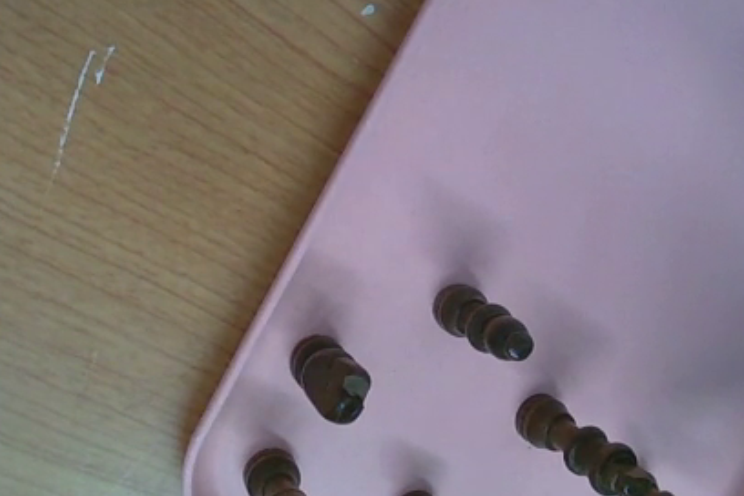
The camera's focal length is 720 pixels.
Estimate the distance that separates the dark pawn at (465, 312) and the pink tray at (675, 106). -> 106 mm.
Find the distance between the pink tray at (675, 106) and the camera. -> 245 mm.
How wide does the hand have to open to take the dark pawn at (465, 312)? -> 14 mm.
